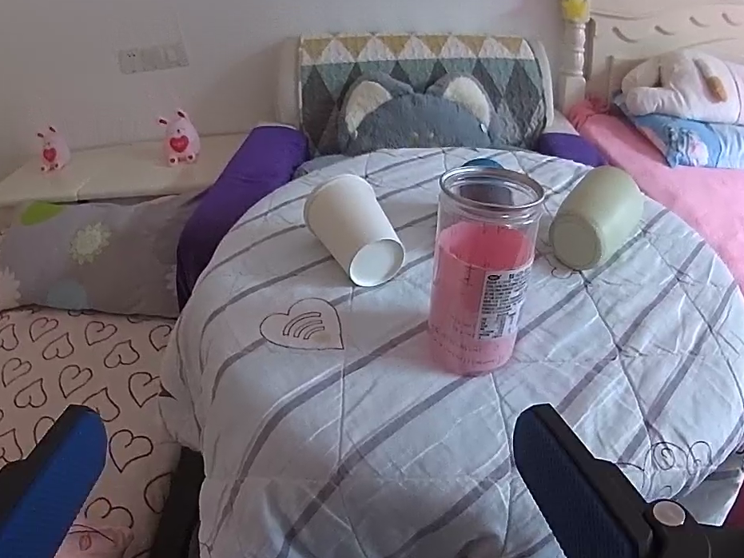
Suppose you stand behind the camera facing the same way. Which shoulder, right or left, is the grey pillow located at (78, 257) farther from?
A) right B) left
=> A) right
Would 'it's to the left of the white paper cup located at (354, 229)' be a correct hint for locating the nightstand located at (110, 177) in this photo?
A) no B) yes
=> B) yes
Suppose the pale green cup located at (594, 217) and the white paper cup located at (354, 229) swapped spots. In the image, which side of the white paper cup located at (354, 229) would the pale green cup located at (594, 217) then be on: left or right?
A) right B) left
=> B) left
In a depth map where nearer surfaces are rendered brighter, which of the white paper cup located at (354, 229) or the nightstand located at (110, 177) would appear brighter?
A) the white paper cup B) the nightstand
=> A) the white paper cup
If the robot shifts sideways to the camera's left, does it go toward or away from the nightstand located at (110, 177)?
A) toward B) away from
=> A) toward
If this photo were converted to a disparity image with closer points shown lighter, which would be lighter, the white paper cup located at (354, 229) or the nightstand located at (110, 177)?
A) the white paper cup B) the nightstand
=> A) the white paper cup
